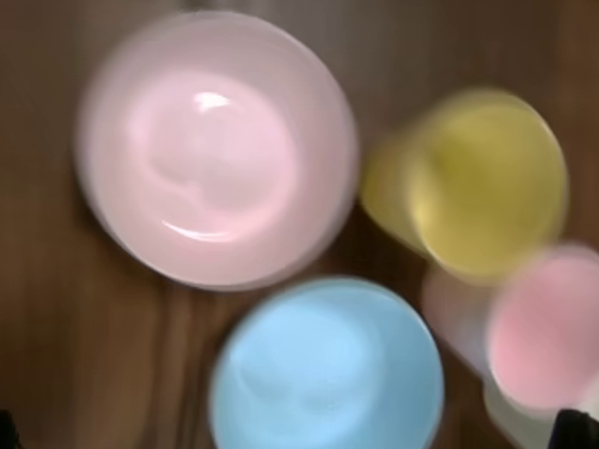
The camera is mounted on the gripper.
estimated depth of pixel (x=379, y=347): 32cm
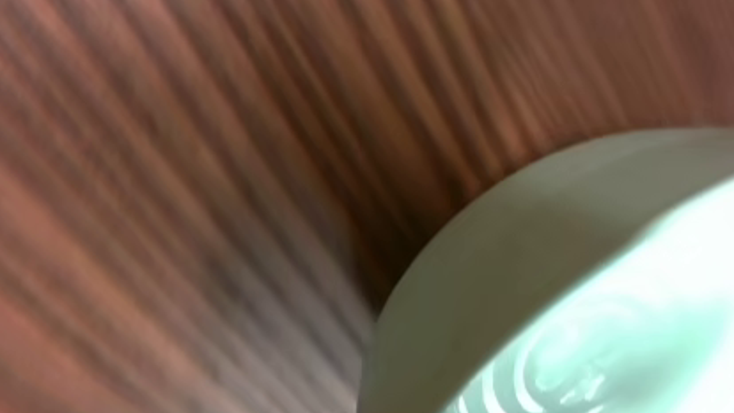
estimated depth of pixel (x=174, y=142): 10cm
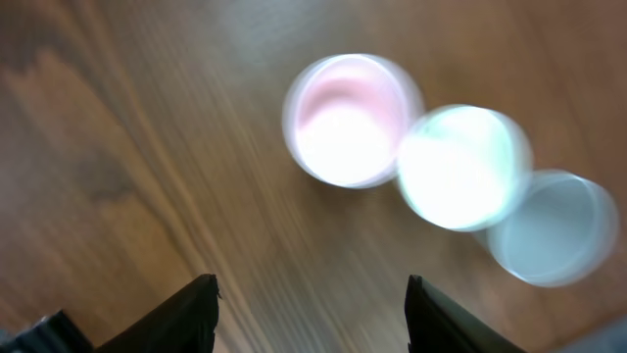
estimated depth of pixel (x=21, y=117): 26cm
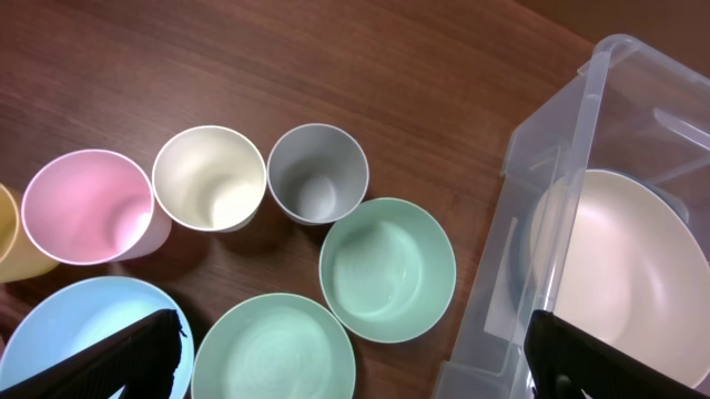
estimated depth of pixel (x=465, y=267): 36cm
